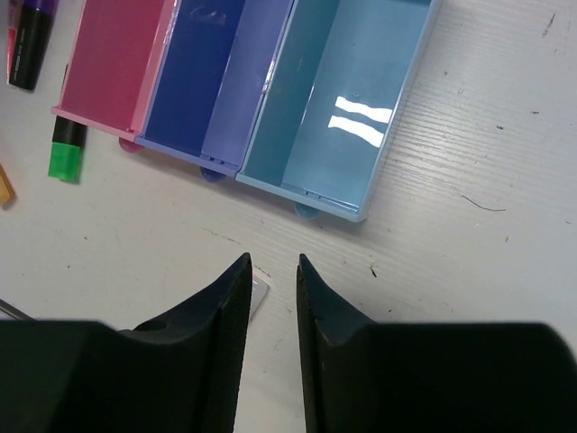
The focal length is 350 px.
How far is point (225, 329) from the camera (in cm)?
9.2
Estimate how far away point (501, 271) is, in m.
0.232
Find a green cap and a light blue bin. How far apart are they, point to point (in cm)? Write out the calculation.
Green cap: pixel (67, 155), depth: about 31.6 cm
Light blue bin: pixel (343, 74), depth: about 25.5 cm
Difference across the image: about 24.5 cm
Depth difference = 31.6 - 25.5 = 6.1 cm
Straight-line distance = sqrt(difference across the image^2 + depth difference^2) = sqrt(24.5^2 + 6.1^2) = 25.2 cm
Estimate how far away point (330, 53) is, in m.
0.258
